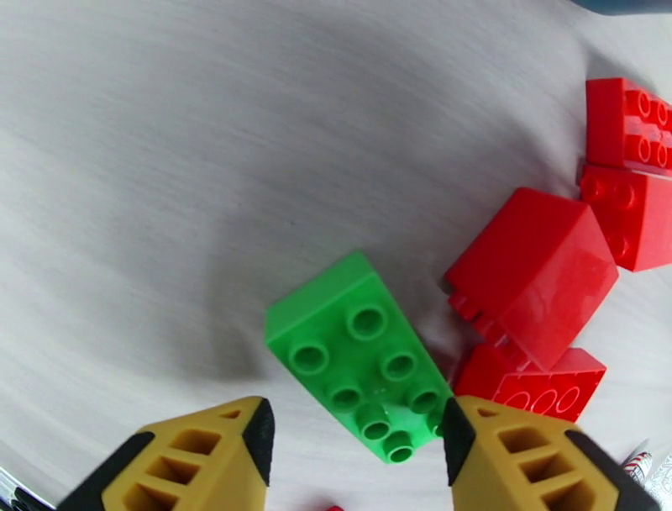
For the red lego located at (631, 202) to reach the green lego located at (339, 332), which vertical direction in the image does it need to move? -> down
Horizontally in the photo, is the path from the red lego located at (631, 202) to the green lego located at (339, 332) to the right or to the left? -> left
